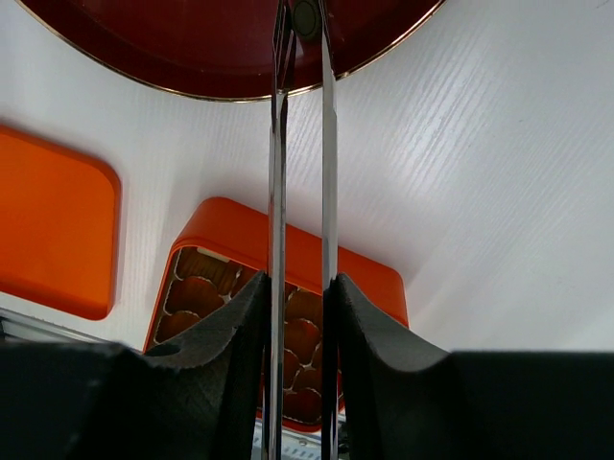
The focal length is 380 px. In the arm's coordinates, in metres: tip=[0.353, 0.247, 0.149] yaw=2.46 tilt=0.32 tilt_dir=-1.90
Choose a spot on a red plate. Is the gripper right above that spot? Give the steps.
Red plate: pixel (199, 48)
Going straight down, the gripper lands at: (326, 153)
Error right in the image ≈ -0.079 m
Error up in the image ≈ 0.066 m
Image right, in the arm's axes = (cos(yaw), sin(yaw)) = (cos(2.46), sin(2.46)) = (-0.777, 0.630)
Image up, in the arm's axes = (-sin(yaw), cos(yaw)) = (-0.630, -0.777)
Move = error right × image right + error up × image up = -0.079 × (-0.777, 0.630) + 0.066 × (-0.630, -0.777) = (0.020, -0.101) m
Target = tip + move = (0.353, 0.247) + (0.020, -0.101) = (0.373, 0.146) m
Length of the move = √(0.020² + (-0.101)²) = 0.103 m
Lined up (within 0.02 m)? 0.103 ≥ 0.02, so no
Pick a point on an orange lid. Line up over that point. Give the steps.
Orange lid: pixel (59, 192)
Going straight down, the gripper lands at: (326, 153)
Error right in the image ≈ -0.215 m
Error up in the image ≈ -0.043 m
Image right, in the arm's axes = (cos(yaw), sin(yaw)) = (cos(2.46), sin(2.46)) = (-0.777, 0.630)
Image up, in the arm's axes = (-sin(yaw), cos(yaw)) = (-0.630, -0.777)
Move = error right × image right + error up × image up = -0.215 × (-0.777, 0.630) + (-0.043) × (-0.630, -0.777) = (0.194, -0.102) m
Target = tip + move = (0.353, 0.247) + (0.194, -0.102) = (0.547, 0.145) m
Length of the move = √(0.194² + (-0.102)²) = 0.219 m
Lined up to begin with (within 0.02 m)? 0.219 ≥ 0.02, so no
